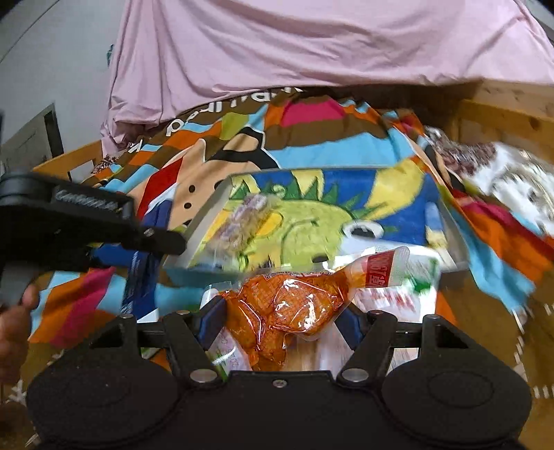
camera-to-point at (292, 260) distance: 321 mm
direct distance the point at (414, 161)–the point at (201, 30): 803 mm
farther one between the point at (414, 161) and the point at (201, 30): the point at (201, 30)
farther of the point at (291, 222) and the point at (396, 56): the point at (396, 56)
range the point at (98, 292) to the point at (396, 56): 782 mm
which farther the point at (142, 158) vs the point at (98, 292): the point at (142, 158)
